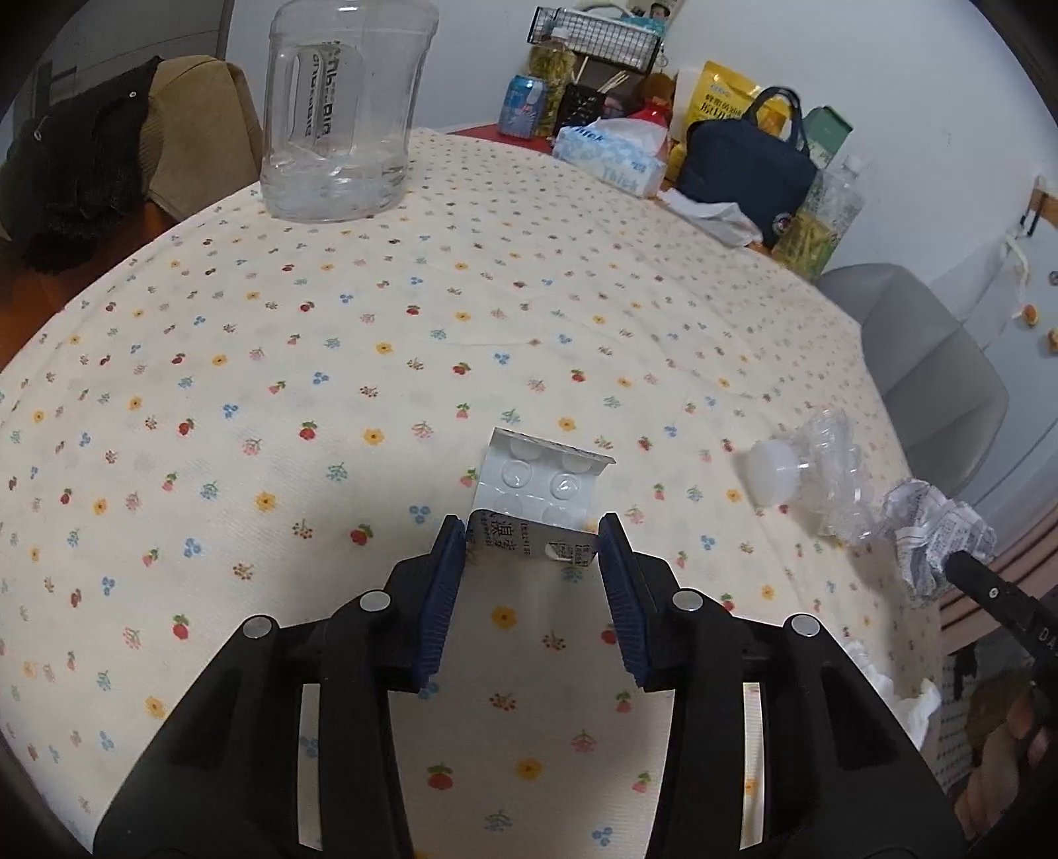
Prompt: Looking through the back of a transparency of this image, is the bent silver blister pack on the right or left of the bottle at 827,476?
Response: Right

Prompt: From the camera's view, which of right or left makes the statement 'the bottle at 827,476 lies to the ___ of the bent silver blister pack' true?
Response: Right

